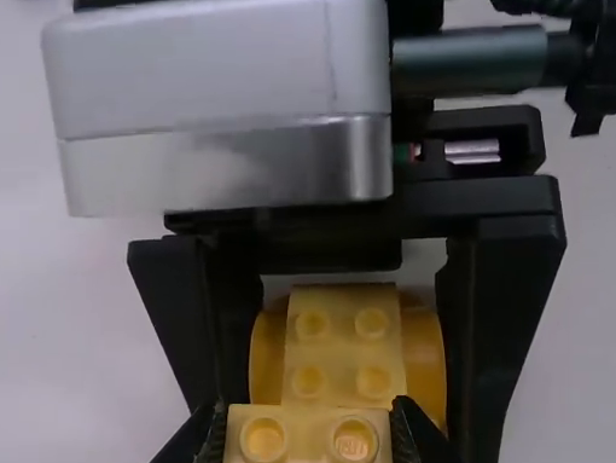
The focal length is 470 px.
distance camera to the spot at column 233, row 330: 5 in
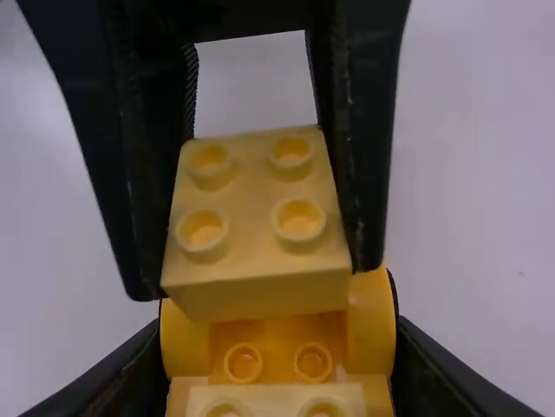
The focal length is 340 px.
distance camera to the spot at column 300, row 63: 8 in
